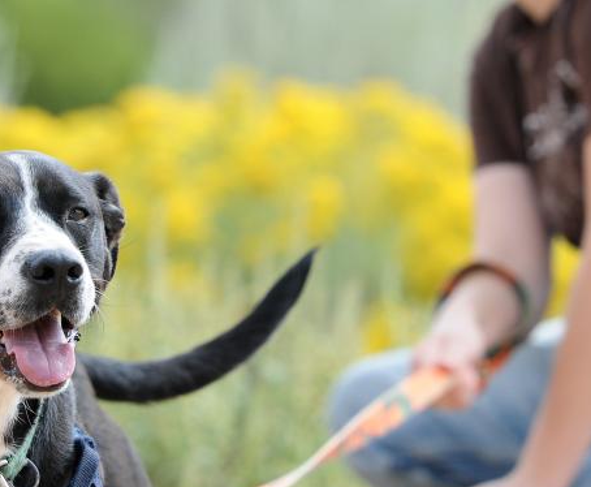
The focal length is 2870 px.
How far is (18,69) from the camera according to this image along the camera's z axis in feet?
50.0

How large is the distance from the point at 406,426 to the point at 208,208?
2.42 m

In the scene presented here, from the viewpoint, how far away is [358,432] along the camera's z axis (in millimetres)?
4472

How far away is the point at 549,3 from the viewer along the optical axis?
5.31 meters

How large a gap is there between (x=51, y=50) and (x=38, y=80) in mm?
290

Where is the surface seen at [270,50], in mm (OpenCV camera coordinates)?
(-107, -816, 12087)

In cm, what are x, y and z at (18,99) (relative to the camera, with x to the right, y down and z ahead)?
(-139, -72, 1440)

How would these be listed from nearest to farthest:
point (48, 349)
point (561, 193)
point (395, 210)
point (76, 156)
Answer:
point (48, 349) < point (561, 193) < point (76, 156) < point (395, 210)

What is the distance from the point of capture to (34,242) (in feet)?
8.42

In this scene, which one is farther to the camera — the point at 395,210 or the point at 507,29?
the point at 395,210

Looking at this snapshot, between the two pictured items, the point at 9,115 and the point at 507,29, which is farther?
the point at 9,115

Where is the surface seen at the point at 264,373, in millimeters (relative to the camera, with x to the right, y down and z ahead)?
(-64, 271, 6002)

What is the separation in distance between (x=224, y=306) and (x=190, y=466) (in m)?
1.11

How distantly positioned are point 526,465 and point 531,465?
21mm

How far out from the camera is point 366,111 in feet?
29.5

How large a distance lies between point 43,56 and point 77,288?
13.9 m

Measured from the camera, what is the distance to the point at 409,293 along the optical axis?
8948 mm

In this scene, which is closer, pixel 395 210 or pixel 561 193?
pixel 561 193

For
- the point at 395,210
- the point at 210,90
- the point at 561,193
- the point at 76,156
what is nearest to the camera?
the point at 561,193

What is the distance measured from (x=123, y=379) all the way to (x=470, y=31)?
861 cm

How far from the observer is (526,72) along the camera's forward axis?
215 inches

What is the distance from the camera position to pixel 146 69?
1552cm

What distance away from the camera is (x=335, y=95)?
10.2 metres
